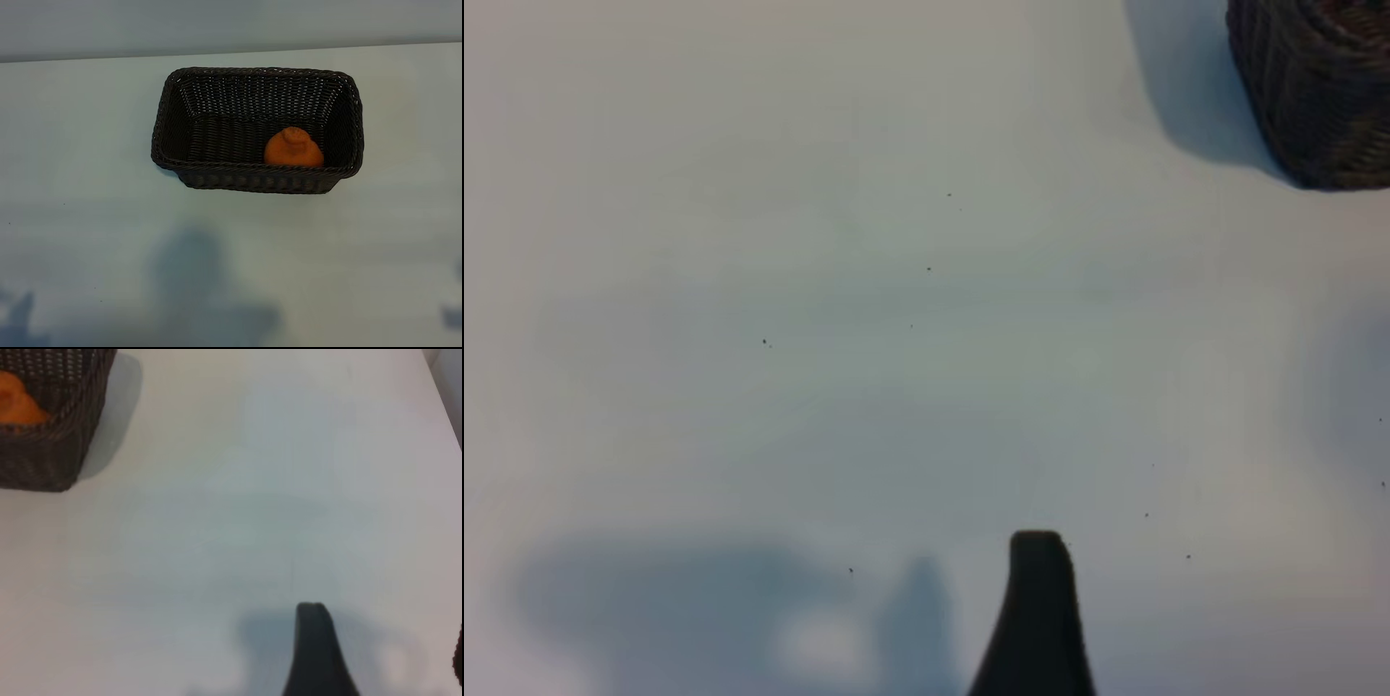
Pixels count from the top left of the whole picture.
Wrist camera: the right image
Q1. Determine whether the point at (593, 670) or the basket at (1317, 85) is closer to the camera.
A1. point at (593, 670)

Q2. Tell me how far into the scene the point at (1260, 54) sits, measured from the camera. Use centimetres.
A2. 40.7

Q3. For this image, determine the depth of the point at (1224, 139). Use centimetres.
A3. 43.7

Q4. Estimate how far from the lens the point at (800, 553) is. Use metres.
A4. 0.316

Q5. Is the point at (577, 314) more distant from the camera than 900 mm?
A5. no

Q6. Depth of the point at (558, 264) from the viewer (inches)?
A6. 15.1

